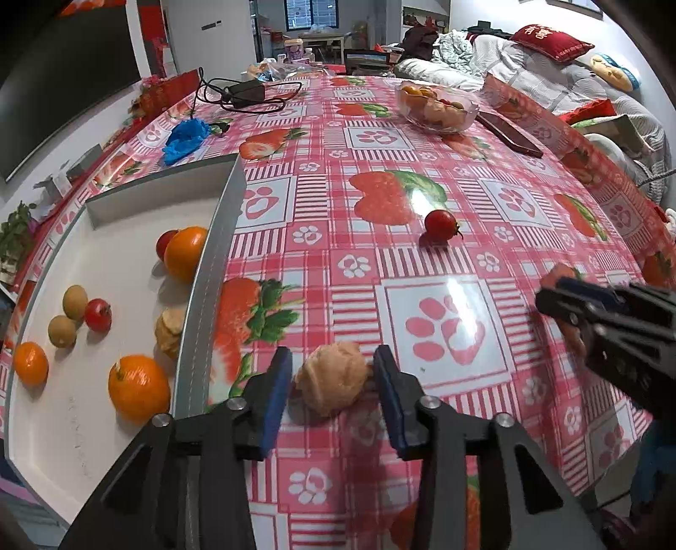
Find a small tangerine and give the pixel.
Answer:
(31, 364)

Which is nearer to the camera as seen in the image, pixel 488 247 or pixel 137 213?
pixel 488 247

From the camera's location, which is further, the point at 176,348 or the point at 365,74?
the point at 365,74

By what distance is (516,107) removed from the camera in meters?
0.374

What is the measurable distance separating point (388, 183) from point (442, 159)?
0.301 feet

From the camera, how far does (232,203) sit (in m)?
0.174

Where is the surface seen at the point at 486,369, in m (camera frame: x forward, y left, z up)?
(0.118, -0.084, -0.044)

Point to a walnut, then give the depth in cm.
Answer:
(332, 378), 10.0 cm

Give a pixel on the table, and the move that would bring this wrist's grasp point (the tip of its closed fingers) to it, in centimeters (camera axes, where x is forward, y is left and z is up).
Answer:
(423,139), offset (13.8, -11.4, 21.9)

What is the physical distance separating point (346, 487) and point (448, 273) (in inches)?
5.33

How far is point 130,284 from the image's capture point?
6.07 inches

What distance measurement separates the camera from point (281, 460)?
0.324 feet

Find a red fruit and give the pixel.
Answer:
(166, 243)

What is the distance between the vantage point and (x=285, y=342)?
0.435ft

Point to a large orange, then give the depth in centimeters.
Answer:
[138,388], 8.8 centimeters

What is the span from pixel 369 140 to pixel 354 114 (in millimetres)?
103

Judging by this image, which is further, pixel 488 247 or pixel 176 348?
pixel 488 247

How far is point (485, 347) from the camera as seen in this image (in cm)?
12.5

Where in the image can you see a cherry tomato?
(98, 314)

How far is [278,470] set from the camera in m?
0.096

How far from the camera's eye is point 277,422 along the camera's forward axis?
0.081m

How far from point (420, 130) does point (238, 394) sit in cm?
35.8

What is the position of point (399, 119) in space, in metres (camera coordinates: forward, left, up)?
(0.309, -0.099, 0.245)
